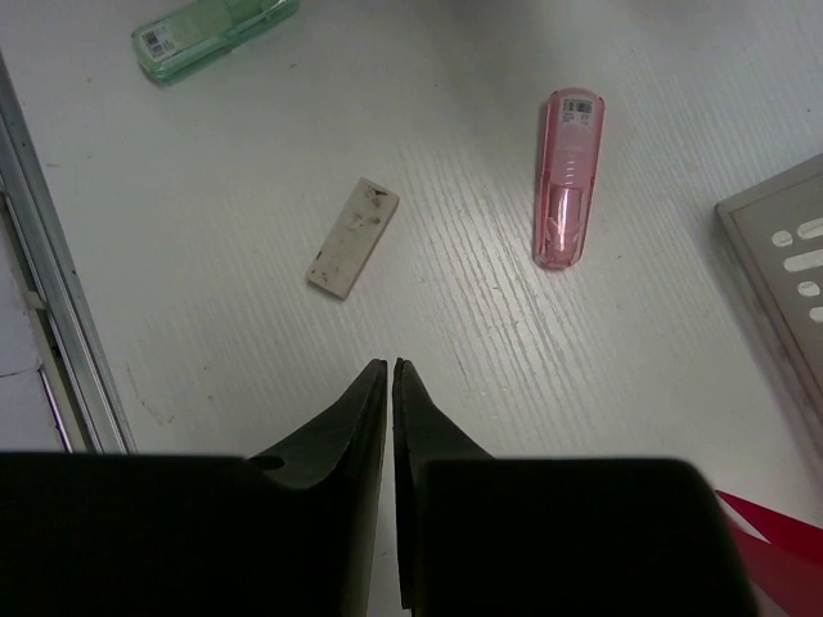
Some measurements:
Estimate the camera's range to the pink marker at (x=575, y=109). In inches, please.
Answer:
About 9.2 inches.
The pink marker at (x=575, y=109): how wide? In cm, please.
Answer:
I'd estimate 2.5 centimeters.
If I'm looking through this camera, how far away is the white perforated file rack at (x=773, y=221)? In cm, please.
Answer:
Around 21.5 centimeters.
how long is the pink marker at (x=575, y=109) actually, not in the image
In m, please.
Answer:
Roughly 0.085 meters.
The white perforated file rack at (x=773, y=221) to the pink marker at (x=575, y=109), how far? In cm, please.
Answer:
About 9.9 centimeters apart.
